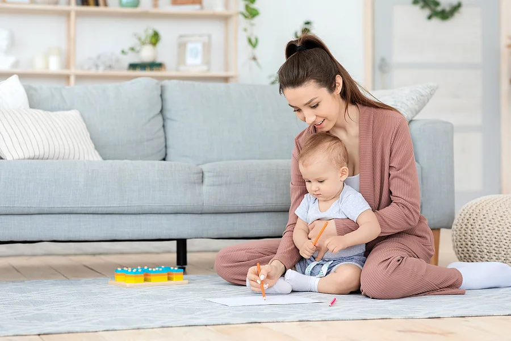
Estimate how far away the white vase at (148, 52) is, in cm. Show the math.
Opposite edges: (147, 43), (147, 62)
Physical size ≈ 12.7 cm
Apparent size = 62 - 43 = 19 px
Focal length ≈ 1150 px
Depth = focal length · physical size / apparent size = 1150 · 12.7 / 19 = 768.7 cm
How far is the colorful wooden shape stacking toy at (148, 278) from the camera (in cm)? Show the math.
Opposite edges: (108, 283), (186, 280)
Physical size ≈ 25.6 cm
Apparent size = √((186 - 108)² + (283 - 280)²) = 78 px
Depth = focal length · physical size / apparent size = 1150 · 25.6 / 78 = 377.4 cm
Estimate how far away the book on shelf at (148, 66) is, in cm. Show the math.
Opposite edges: (127, 67), (165, 66)
Physical size ≈ 25.9 cm
Apparent size = √((165 - 127)² + (67 - 66)²) = 38 px
Depth = focal length · physical size / apparent size = 1150 · 25.9 / 38 = 783.8 cm
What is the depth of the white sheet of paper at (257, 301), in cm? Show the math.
Opposite edges: (213, 302), (315, 299)
Physical size ≈ 27.4 cm
Apparent size = √((315 - 213)² + (302 - 299)²) = 102 px
Depth = focal length · physical size / apparent size = 1150 · 27.4 / 102 = 308.9 cm
